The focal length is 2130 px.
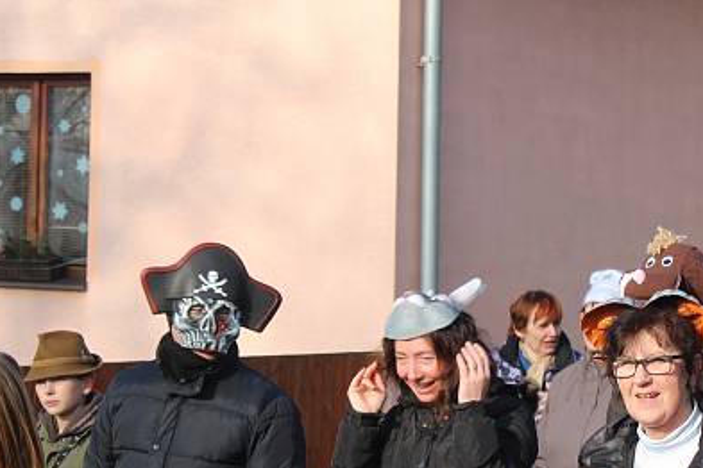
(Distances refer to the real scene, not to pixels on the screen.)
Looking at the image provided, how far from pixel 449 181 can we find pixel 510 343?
2.80 meters

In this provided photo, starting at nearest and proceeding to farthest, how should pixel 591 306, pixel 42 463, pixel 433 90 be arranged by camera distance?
1. pixel 42 463
2. pixel 591 306
3. pixel 433 90

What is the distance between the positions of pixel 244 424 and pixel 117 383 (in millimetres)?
495

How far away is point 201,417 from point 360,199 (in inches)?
274

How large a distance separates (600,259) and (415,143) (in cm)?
229

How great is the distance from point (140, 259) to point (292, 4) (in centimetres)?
196

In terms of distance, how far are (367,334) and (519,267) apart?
147cm

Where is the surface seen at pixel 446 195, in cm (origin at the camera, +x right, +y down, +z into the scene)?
(59, -24, 1328)

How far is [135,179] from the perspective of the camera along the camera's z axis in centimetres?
1388

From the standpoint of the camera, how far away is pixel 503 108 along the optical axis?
13784 millimetres

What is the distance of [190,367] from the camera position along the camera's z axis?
6.12m

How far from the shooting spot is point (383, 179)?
12876mm

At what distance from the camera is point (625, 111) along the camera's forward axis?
588 inches

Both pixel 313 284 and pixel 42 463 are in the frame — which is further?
pixel 313 284

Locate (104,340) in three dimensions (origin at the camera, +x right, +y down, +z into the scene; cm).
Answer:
(-161, 70, 1393)

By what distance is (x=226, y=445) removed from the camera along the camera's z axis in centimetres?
601

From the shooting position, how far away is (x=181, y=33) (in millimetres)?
13744

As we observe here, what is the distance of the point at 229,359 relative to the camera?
20.3 feet

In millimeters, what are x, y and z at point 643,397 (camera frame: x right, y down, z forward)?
(666, 374, 4846)

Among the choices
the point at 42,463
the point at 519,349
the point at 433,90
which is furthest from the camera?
the point at 433,90

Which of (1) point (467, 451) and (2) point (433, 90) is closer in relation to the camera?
(1) point (467, 451)

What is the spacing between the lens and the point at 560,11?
1428 cm

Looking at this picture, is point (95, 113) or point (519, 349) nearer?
point (519, 349)
